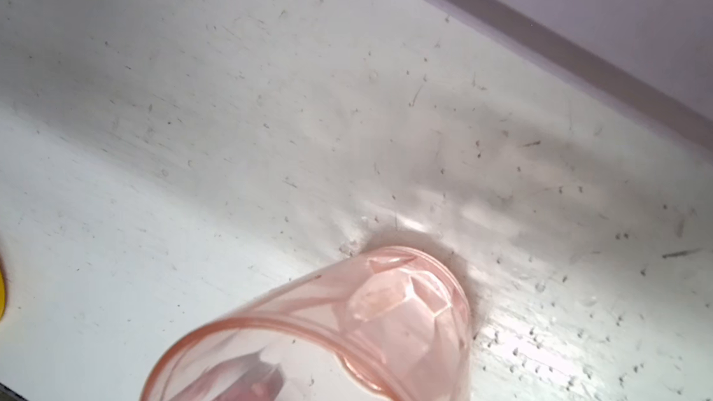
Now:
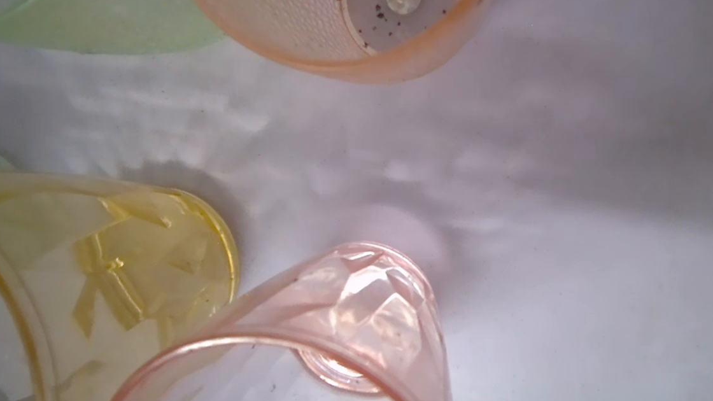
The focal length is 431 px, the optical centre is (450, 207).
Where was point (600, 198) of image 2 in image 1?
out of view
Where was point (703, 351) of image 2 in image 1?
out of view
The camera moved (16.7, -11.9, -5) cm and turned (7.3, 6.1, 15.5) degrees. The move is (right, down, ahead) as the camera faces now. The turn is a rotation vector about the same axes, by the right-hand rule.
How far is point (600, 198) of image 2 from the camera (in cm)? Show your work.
Same point in image 1: out of view, so can't triangulate
Depth ≈ 16.0 cm
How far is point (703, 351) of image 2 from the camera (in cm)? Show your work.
Same point in image 1: out of view, so can't triangulate
Depth ≈ 16.4 cm
